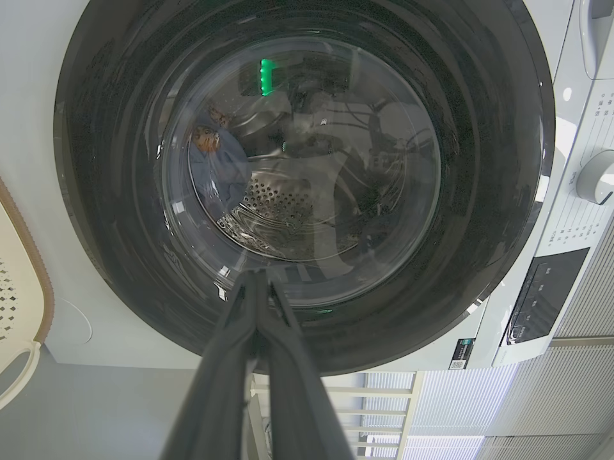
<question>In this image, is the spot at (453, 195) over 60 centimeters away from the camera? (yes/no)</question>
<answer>no</answer>
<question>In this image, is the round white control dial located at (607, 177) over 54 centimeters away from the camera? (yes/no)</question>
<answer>no</answer>
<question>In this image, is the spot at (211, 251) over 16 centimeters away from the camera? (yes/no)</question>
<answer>yes</answer>
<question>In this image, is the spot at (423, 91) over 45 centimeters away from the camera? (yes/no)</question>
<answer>no</answer>
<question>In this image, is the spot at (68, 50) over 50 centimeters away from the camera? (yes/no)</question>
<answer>no</answer>
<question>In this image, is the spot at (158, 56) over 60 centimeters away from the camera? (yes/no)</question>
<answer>no</answer>
